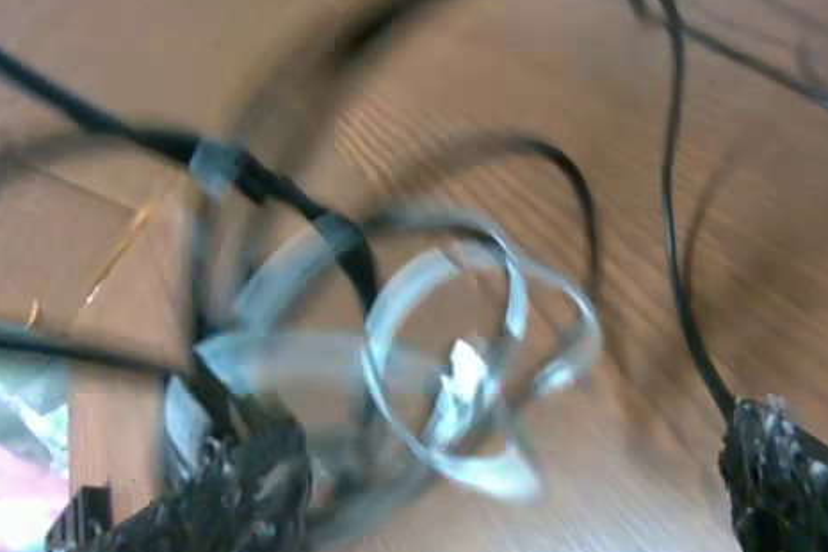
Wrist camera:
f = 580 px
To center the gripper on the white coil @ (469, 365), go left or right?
Left
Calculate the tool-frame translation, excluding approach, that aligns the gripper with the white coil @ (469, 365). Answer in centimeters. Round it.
Left: 2 cm, down: 13 cm
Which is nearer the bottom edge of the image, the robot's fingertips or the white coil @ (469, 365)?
The robot's fingertips
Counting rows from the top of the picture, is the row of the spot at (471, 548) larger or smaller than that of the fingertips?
Larger
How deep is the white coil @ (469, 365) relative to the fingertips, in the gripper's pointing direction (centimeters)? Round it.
~21 cm
